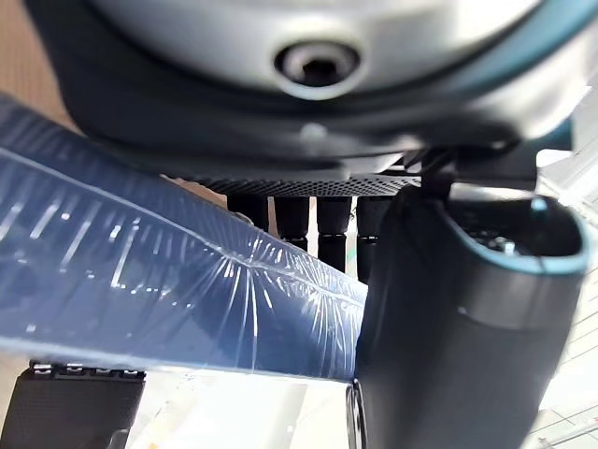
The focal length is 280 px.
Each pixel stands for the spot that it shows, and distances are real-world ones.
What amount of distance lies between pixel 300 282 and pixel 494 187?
0.206ft

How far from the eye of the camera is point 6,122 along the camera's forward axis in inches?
1.95

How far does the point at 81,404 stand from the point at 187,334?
24.0cm

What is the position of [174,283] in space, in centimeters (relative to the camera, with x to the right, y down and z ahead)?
(-3.2, 1.0, 6.5)

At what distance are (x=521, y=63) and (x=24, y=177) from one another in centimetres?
8.2

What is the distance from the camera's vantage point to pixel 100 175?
0.199 ft

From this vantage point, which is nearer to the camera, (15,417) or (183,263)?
(183,263)

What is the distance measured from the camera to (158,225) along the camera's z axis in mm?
67

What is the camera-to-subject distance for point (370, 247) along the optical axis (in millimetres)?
130

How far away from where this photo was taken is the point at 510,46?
0.121 feet

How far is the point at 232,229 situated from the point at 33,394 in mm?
243

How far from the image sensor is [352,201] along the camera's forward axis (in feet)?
0.409

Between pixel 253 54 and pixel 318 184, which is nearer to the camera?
pixel 253 54

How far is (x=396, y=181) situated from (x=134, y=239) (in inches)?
3.22

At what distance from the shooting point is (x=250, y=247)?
8.6cm

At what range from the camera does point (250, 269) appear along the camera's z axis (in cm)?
8.3

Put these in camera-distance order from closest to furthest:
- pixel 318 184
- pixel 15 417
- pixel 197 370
pixel 197 370, pixel 318 184, pixel 15 417

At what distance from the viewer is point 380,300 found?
64 mm

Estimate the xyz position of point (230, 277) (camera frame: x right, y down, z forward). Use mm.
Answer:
(-22, 10, 77)

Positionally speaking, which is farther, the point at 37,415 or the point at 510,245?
the point at 37,415

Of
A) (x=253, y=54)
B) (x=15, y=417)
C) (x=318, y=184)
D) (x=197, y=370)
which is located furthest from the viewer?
(x=15, y=417)

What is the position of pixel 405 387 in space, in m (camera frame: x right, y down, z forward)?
(0.019, 0.030, 0.057)
